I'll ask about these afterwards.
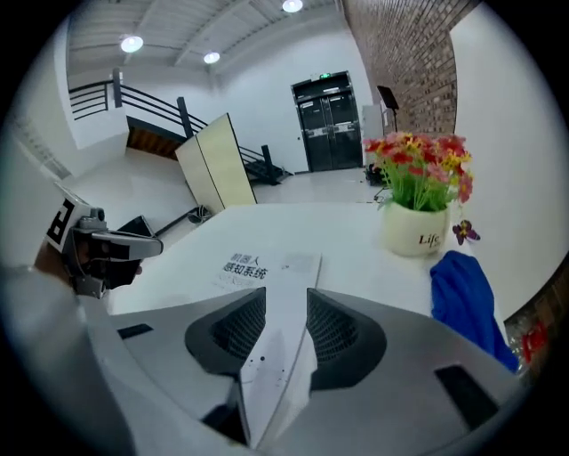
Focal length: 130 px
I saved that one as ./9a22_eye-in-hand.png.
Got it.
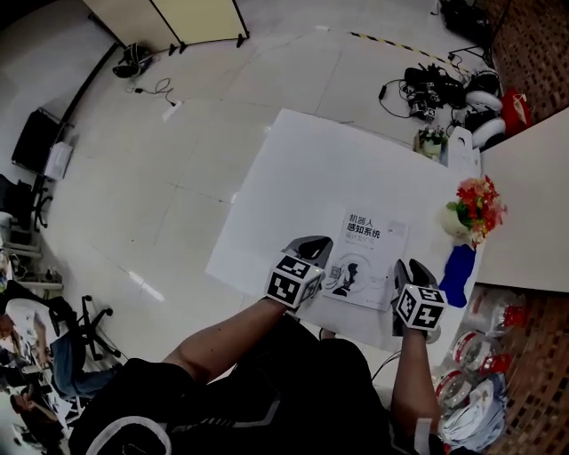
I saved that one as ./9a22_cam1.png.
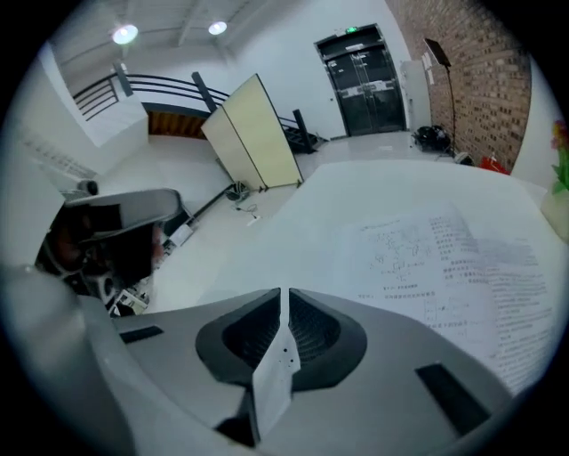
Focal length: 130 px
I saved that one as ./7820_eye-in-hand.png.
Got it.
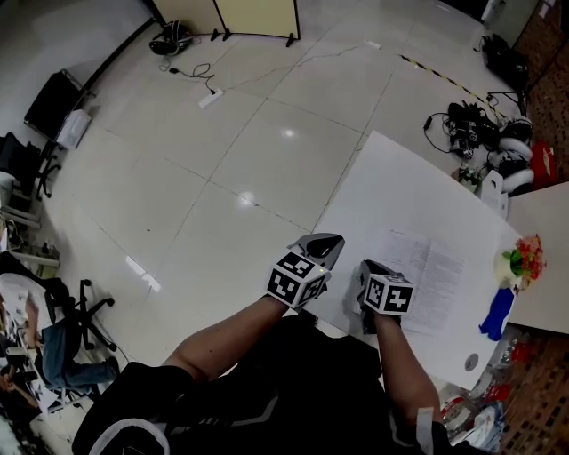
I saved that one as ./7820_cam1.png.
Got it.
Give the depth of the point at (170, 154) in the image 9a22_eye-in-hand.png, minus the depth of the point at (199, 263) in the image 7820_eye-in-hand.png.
1.28 m
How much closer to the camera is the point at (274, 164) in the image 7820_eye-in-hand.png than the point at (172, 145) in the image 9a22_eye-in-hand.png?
0.45 m
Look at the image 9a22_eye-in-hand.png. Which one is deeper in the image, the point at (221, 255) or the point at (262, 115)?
the point at (262, 115)
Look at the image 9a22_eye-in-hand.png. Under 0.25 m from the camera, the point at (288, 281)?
yep
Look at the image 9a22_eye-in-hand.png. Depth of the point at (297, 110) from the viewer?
3.82 m
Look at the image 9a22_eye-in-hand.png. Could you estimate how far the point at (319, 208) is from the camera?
0.38 m
